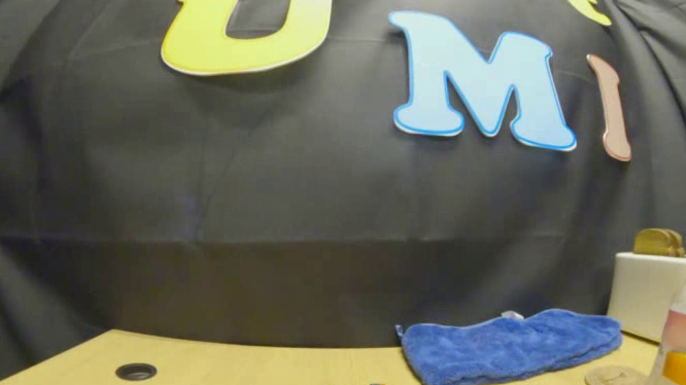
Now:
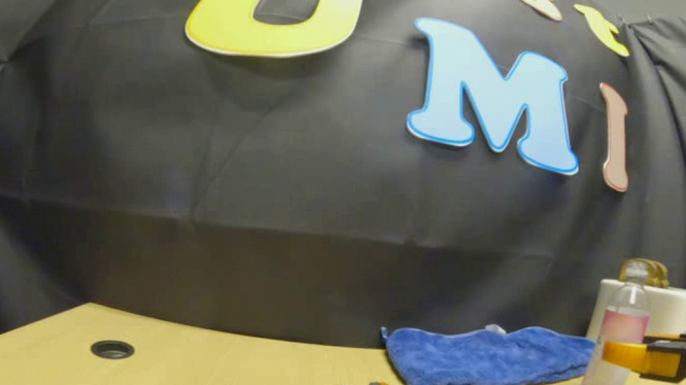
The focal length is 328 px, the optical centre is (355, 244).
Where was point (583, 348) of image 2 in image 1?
[603, 327]
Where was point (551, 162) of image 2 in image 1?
[547, 140]
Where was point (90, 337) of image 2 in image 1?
[114, 362]
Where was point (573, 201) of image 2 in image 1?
[576, 176]
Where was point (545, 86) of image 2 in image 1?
[530, 65]
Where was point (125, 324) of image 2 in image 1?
[146, 347]
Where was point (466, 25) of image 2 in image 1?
[440, 13]
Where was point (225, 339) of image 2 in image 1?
[244, 351]
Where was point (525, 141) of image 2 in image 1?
[518, 122]
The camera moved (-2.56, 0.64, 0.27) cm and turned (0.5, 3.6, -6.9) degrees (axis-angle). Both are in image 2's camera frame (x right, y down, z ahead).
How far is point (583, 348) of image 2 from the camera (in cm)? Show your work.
In image 1: (603, 327)
Lens distortion: too large to triangulate
Depth ≈ 43.1 cm
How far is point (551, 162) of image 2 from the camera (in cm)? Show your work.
In image 1: (547, 140)
Lens distortion: too large to triangulate
Depth ≈ 53.7 cm
